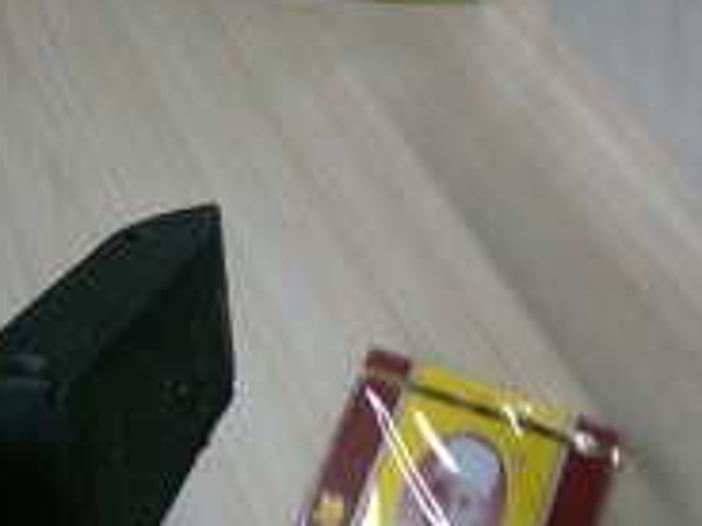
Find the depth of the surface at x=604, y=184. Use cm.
21.1cm.
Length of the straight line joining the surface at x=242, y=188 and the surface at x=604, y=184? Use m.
0.102m.
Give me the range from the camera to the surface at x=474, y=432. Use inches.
6.9in.
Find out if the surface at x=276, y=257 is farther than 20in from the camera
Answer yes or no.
No.
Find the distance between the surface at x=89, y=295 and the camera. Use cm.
8.0cm.
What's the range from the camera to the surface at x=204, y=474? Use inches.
8.4in.
